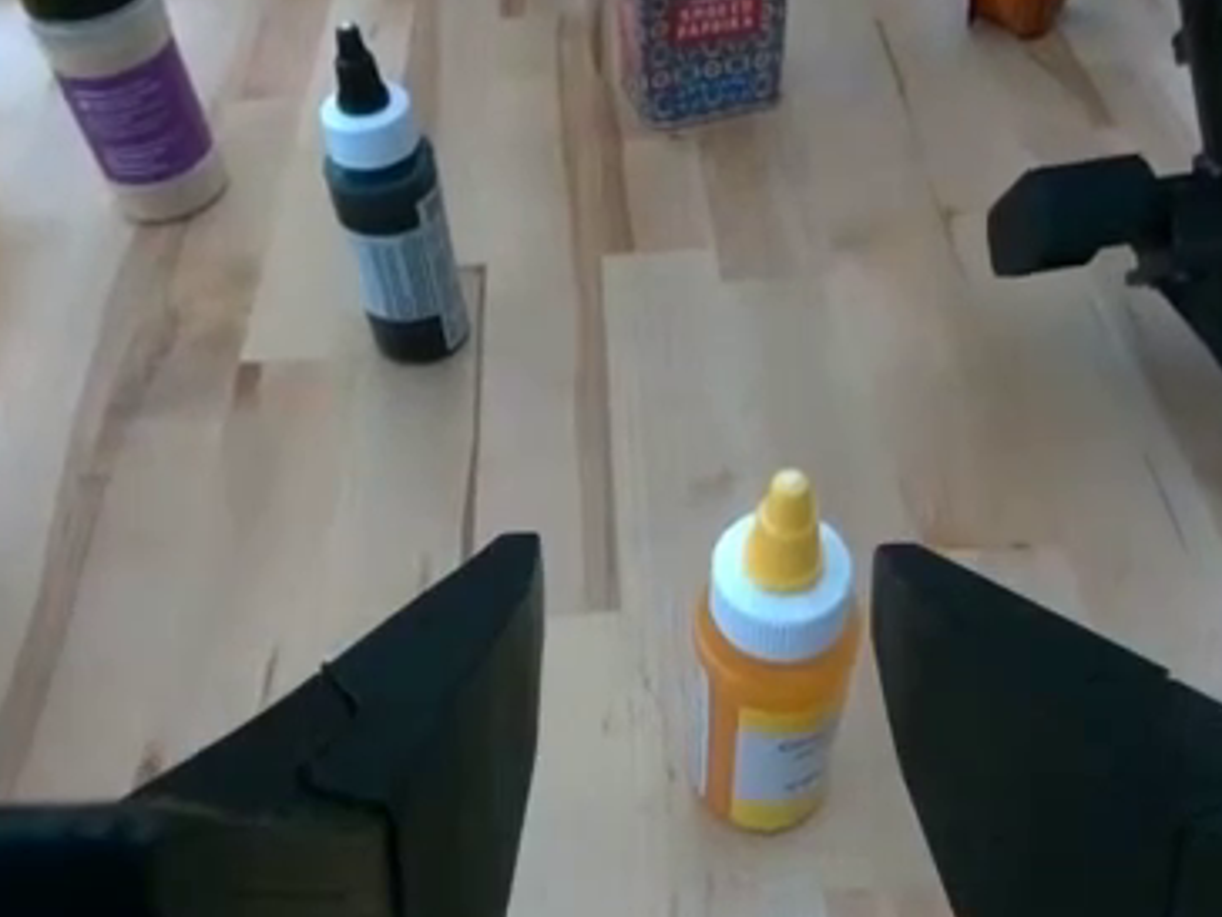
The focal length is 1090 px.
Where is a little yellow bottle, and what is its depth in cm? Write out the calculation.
Pixel: (770, 660)
Opposite edges: (696, 651), (854, 651)
Size in the image = 854 − 696 = 158 px
Physical size ≈ 3.1 cm
Distance from the camera = focal length × physical size ÷ size in the image = 1090 × 3.1 ÷ 158 = 21.4 cm
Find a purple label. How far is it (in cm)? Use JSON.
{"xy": [119, 65], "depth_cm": 39.4}
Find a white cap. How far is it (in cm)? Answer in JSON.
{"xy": [370, 129], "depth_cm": 31.9}
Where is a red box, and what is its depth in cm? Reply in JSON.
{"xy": [699, 8], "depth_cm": 43.7}
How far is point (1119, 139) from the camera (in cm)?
44.8
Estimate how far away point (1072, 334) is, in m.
0.375
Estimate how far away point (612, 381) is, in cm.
37.3
